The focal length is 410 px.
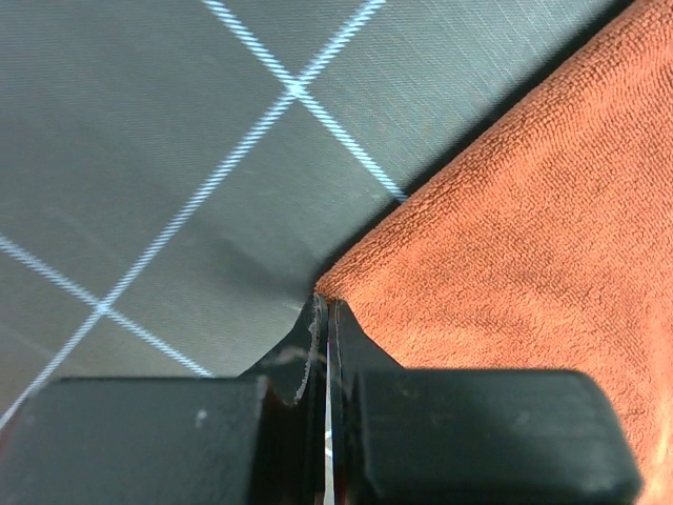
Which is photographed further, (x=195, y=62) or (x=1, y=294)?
(x=1, y=294)

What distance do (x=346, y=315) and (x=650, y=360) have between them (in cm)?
13.6

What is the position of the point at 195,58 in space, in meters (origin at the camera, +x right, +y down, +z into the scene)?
(-0.041, -0.057, 0.118)

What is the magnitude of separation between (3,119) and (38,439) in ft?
0.425

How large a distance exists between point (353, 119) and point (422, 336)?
83 mm

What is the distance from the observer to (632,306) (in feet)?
0.518

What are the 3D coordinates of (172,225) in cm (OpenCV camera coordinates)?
(-5.5, -1.0, 13.9)

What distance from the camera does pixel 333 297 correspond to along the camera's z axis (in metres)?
0.144

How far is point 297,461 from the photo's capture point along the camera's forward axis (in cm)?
5.7

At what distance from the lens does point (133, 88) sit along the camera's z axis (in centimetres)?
12.0

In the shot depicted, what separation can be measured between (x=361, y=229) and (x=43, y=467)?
0.399ft

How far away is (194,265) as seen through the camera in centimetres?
14.6

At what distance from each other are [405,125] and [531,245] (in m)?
0.063

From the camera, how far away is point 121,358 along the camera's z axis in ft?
0.524

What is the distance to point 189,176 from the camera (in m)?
0.132

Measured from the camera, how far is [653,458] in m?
0.186

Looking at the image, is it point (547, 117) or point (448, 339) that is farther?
point (448, 339)

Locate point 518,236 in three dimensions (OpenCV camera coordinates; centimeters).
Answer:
(6.4, -0.7, 14.5)

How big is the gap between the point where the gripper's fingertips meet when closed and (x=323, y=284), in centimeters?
0.9

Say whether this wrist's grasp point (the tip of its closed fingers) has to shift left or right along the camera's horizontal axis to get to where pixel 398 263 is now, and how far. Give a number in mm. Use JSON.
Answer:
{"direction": "right", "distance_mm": 24}

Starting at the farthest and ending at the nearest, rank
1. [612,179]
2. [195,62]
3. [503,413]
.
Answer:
[612,179], [195,62], [503,413]

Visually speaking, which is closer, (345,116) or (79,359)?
(345,116)

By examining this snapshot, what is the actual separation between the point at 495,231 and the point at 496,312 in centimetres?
3.3

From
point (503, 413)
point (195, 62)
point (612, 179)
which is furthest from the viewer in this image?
point (612, 179)

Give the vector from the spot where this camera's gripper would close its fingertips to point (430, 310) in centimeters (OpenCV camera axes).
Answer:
(3.8, 0.3, 0.5)

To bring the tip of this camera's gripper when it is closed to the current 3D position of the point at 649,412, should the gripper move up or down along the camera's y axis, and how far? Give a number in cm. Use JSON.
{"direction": "down", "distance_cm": 5.0}

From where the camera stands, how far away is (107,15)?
0.368 ft
